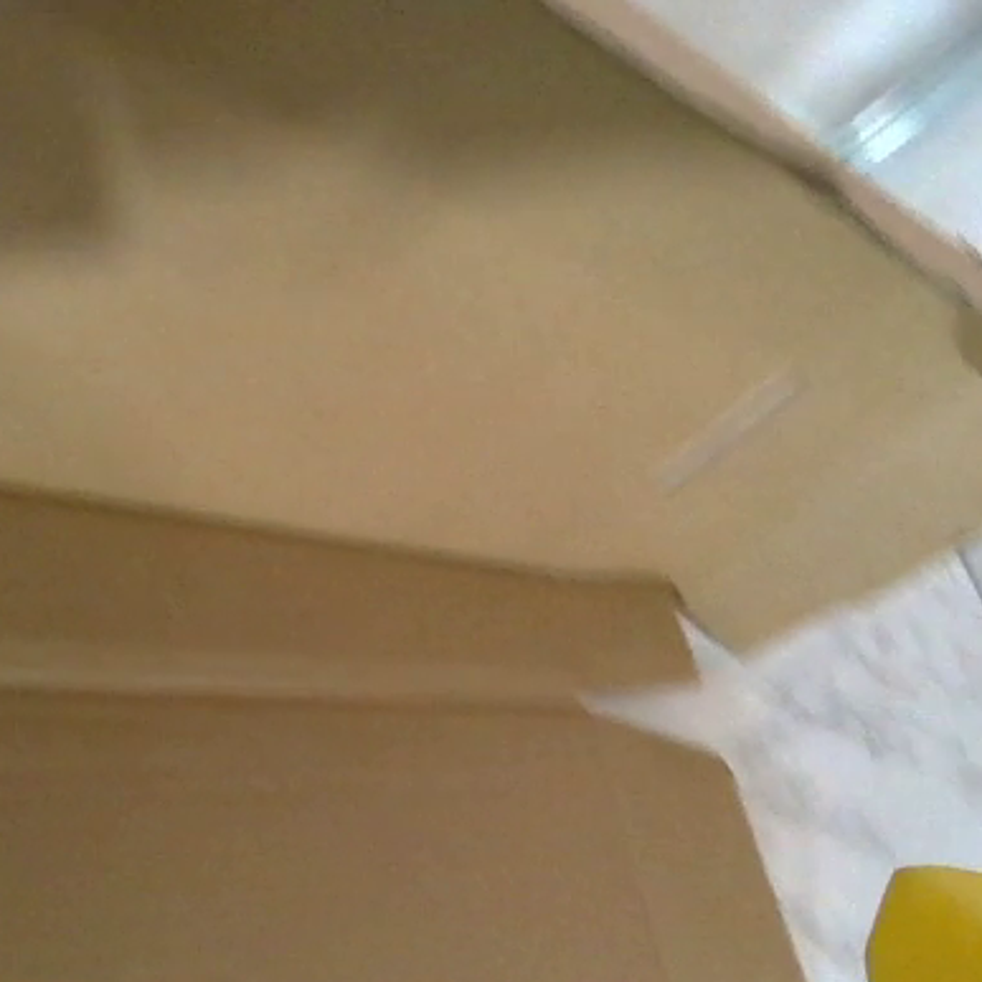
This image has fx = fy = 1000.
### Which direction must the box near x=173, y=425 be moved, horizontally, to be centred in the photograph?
right

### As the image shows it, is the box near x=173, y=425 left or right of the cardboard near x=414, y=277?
left

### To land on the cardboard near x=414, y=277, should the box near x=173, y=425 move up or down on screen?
up

